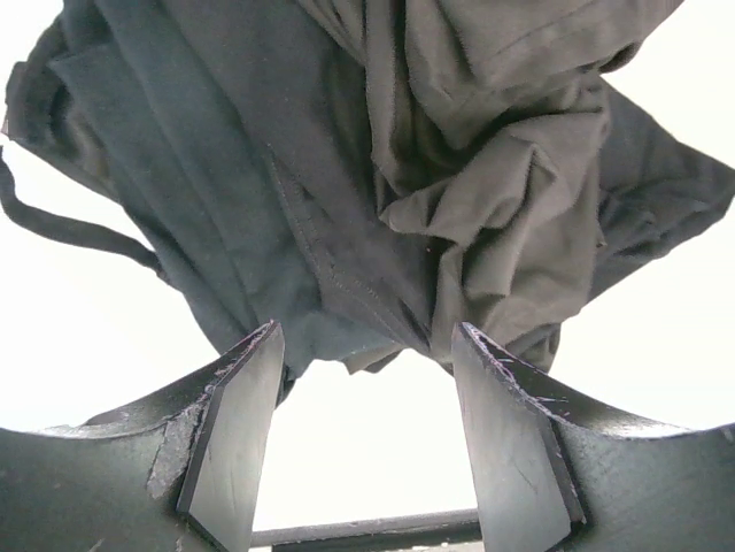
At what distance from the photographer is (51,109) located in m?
0.200

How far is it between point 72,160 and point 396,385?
0.288m

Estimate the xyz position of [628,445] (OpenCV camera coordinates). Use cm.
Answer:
(2.8, 1.8, 4.9)

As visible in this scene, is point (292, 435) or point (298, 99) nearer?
point (298, 99)

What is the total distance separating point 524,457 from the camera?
0.083 metres

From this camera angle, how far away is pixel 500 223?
0.163 metres

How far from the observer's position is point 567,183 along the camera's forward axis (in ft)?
0.545

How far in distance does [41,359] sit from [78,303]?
61 mm

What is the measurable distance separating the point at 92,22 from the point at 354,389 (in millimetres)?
309

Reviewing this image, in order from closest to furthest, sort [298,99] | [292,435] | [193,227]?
1. [298,99]
2. [193,227]
3. [292,435]

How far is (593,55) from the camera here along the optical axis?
0.142 meters

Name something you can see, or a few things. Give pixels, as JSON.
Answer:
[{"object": "rumpled dark fabric", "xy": [435, 174]}]

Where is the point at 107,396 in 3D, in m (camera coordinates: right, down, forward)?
(-0.223, 0.098, 0.376)

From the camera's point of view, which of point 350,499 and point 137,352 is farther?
point 350,499

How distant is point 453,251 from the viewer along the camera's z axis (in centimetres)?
20.7

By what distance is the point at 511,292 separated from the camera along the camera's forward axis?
214 millimetres

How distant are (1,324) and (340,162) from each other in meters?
0.330

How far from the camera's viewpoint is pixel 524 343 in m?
0.245
